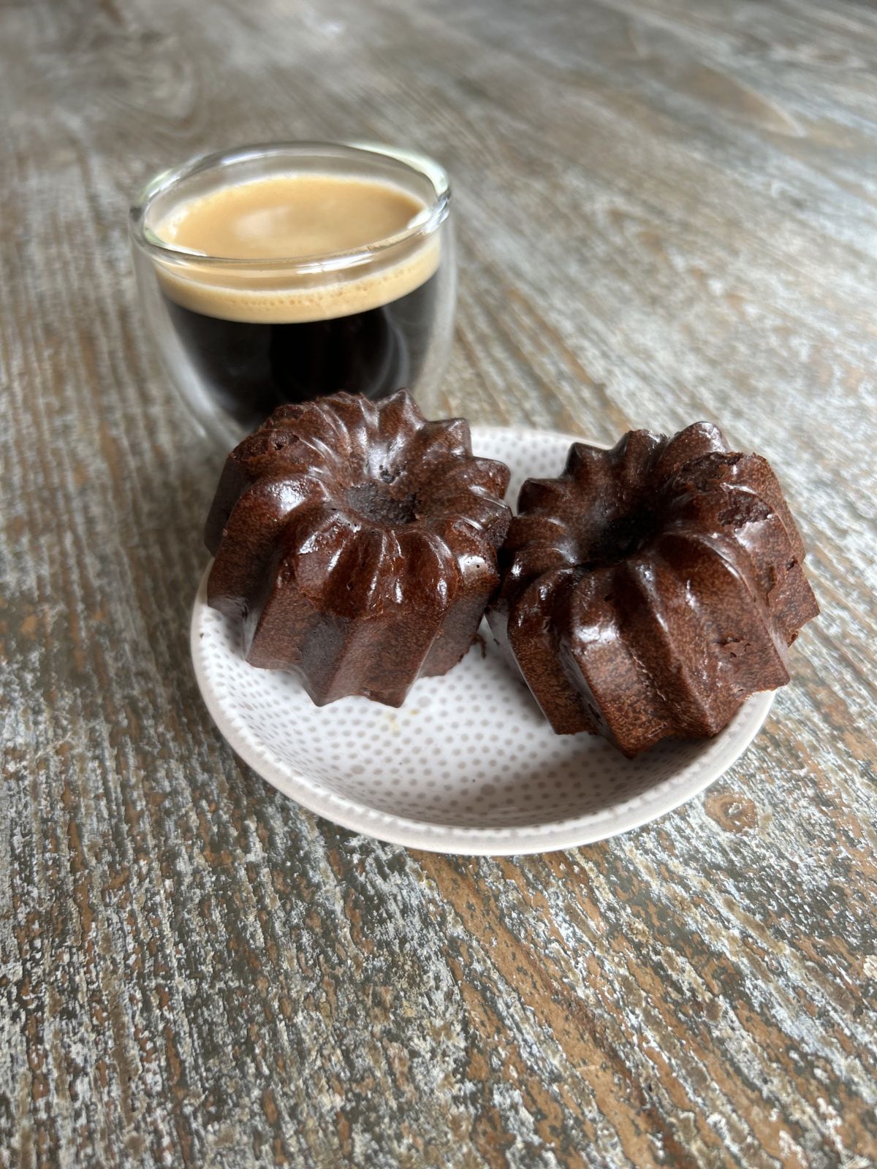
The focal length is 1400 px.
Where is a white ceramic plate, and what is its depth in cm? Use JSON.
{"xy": [454, 736], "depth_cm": 26.0}
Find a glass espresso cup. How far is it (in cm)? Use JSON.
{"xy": [305, 290], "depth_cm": 27.9}
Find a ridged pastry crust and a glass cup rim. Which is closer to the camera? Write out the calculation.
Ridged pastry crust: at (652, 586), depth ~ 23.3 cm
Glass cup rim: at (290, 262), depth ~ 27.1 cm
Depths: 23.3 < 27.1
Closer: ridged pastry crust
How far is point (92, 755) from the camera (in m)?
0.261
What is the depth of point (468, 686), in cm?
26.8
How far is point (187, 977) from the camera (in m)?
0.228
